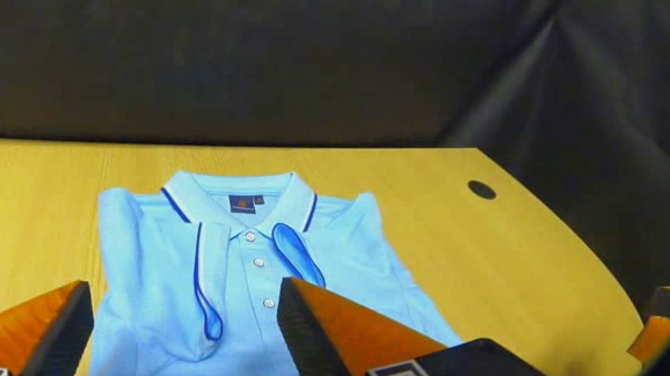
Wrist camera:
Query: Which is nearer to the camera, would you say: the spot at (165, 324) or the shirt @ (250, 316)?
Result: spot at (165, 324)
Query: How far off is the shirt @ (250, 316) from the spot at (271, 330) (centimetres)?
Result: 2
Query: What is the depth value of the spot at (346, 162) (centimetres)?
Result: 51
Query: Tell me how far into the scene the spot at (388, 9) sits, measured from the camera. [centimetres]
Result: 42
Query: Which is farther out, the spot at (259, 93) or the spot at (349, 338)?
Result: spot at (259, 93)
Query: Is it the case that the spot at (260, 123) is closer to the camera than the spot at (271, 330)? Reply YES or NO.
Result: NO
Query: How far is it from the spot at (349, 338) over to the spot at (259, 93) (centimetres)?
Result: 37
